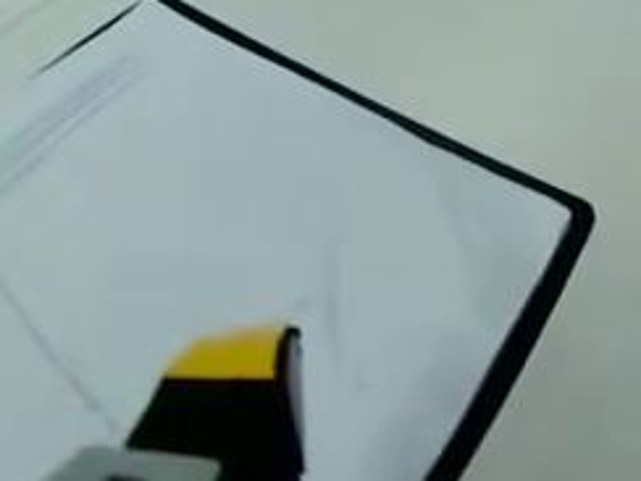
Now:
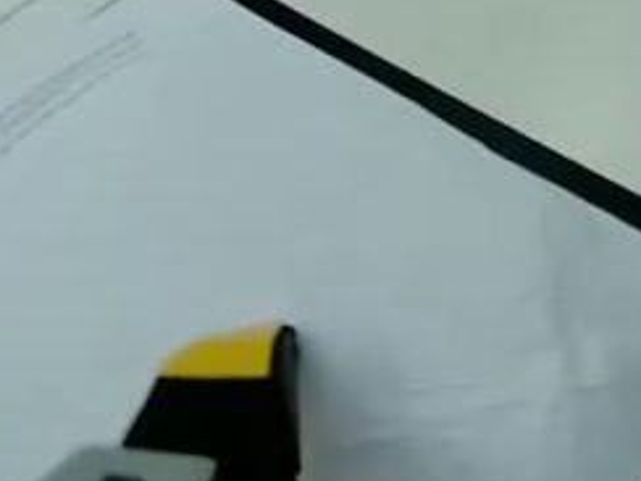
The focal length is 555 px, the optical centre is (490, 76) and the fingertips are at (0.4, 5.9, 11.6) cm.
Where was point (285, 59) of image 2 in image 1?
[262, 79]
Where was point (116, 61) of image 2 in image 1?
[119, 84]
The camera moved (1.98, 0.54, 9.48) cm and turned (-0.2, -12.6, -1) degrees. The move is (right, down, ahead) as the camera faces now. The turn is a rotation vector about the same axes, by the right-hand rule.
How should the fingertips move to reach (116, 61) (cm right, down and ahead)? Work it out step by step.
In image 1: (119, 84)
Lens distortion: large, but it mostly cancels out here
With the camera's turn undone = (119, 84) rotated by (0.2, 12.6, 1) degrees = (275, 77)
Disparity in x = 275 - 116 = 159 px
Pixels from centre = 275 - 490 = -215 px
Depth = (focal length * move right - pixels from centre * move ahead) / disparity = (555 * 1.98 - (-215) * 9.48) / 159 = (1098.9 - (-2038.2)) / 159 = 3137.1 / 159 = 19.7 cm
Right of the camera: about -15.9 cm
Down from the camera: about -0.6 cm
From the fingertips = (right, down, depth) - fingertips = (-15.9, -0.6, 19.7) - (0.4, 5.9, 11.6) = (-16.3, -6.5, 8.1) cm
Is that point where the fingertips would close? no
